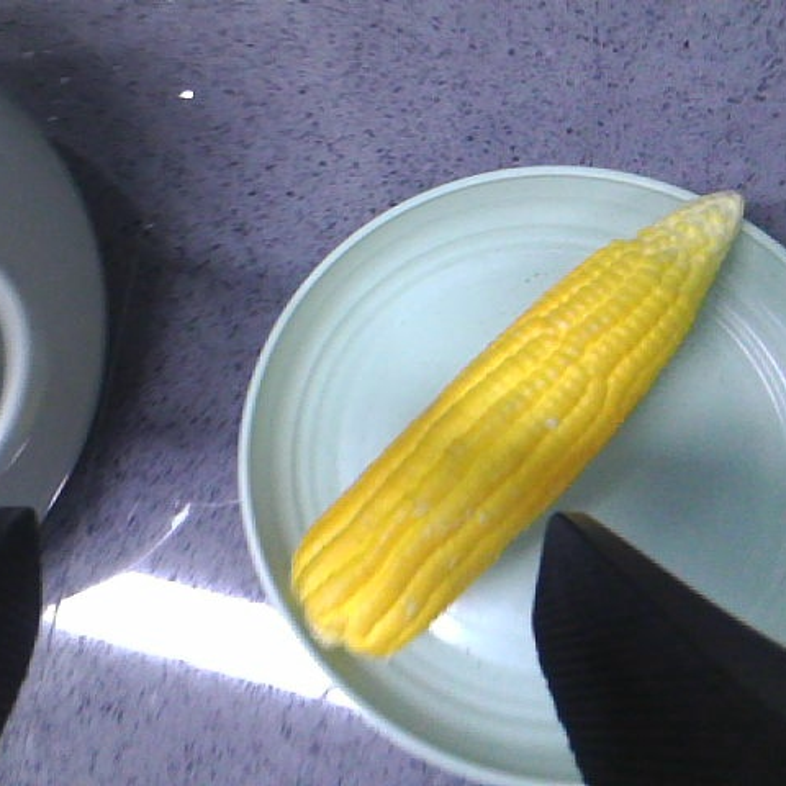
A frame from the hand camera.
From the end effector fingertips to the corn at (x=505, y=438) it is 5.3 inches.
Measured at the fingertips, my distance to the green plate is 7.7 inches.
